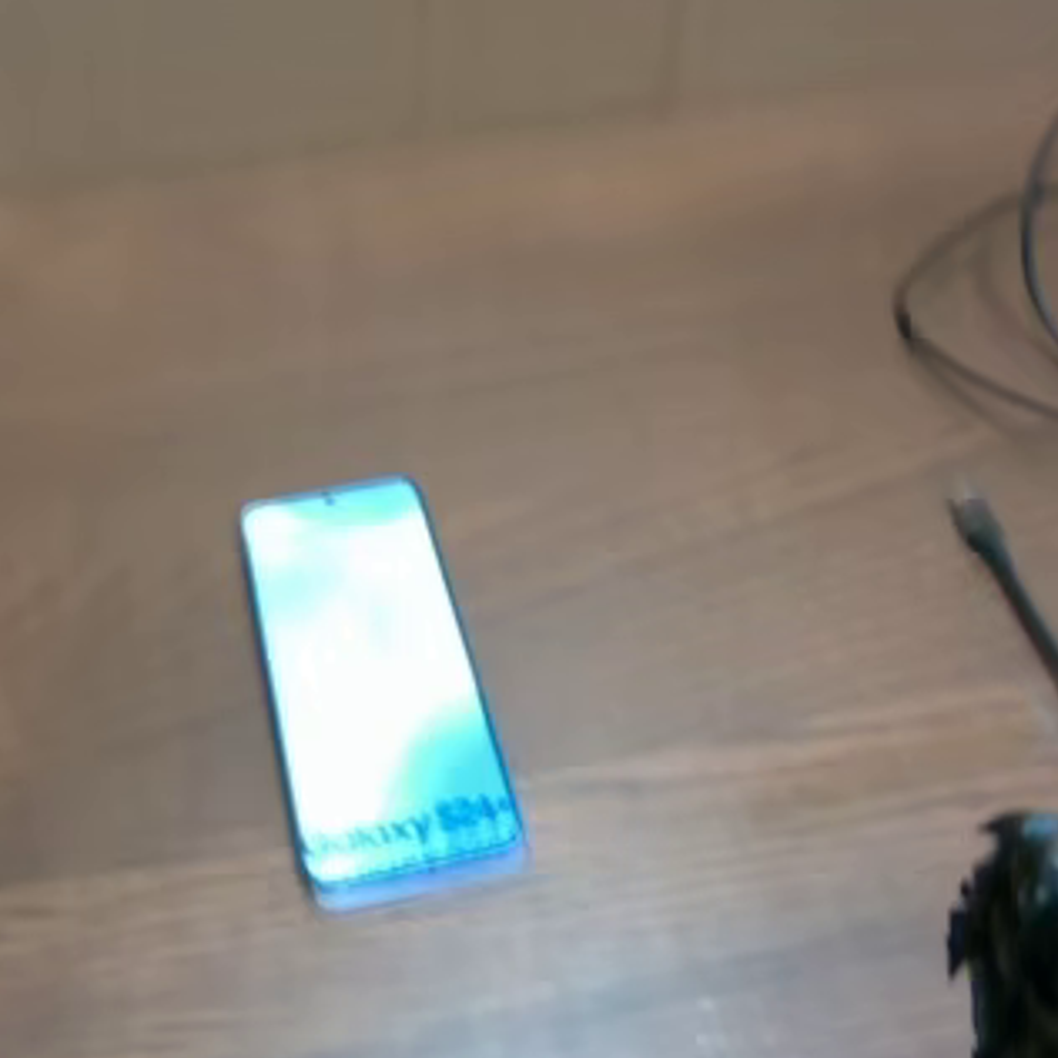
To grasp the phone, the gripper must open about 7.2 cm.
